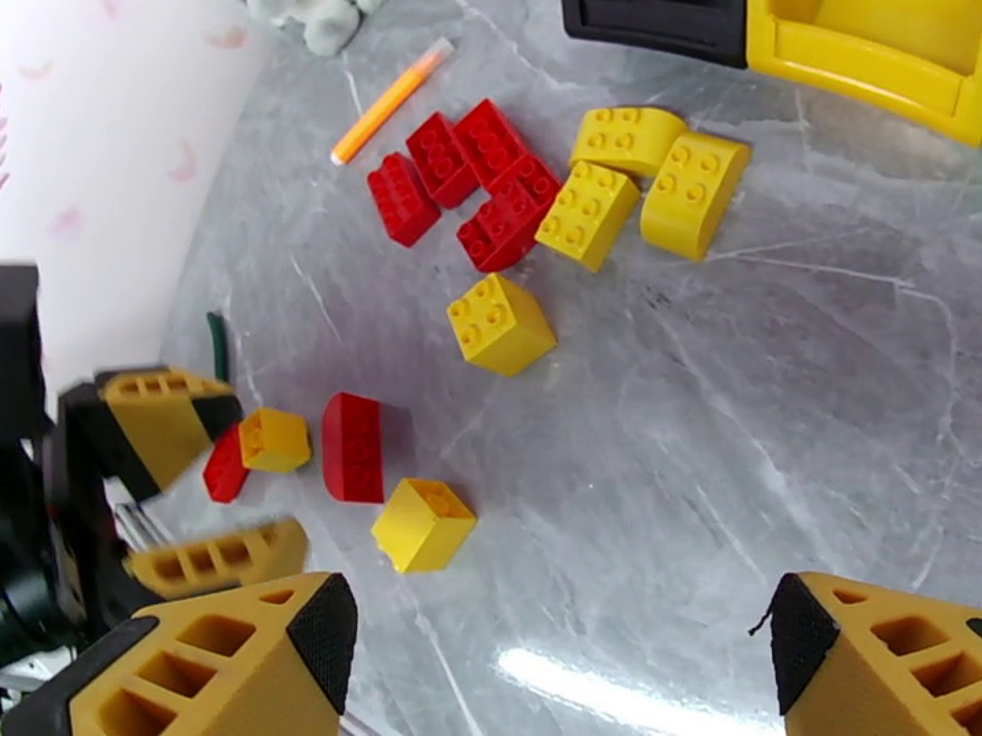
Question: Lateral avoidance of the loose red brick at column 353, row 445: which direction should the gripper move? Return JSON.
Answer: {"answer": "right"}

Question: Which side should the yellow brick at column 422, row 525 be moved toward, right or left in this photo, to come in line with the gripper? Return JSON.
Answer: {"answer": "right"}

Question: If the gripper moves 12 centimetres straight forward, do its fingertips undershoot the position level with the loose red brick at column 353, row 445? Return JSON.
Answer: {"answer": true}

Question: If the gripper moves 6 centimetres forward, will its fingertips overshoot the yellow brick at column 422, row 525? Return JSON.
Answer: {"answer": false}

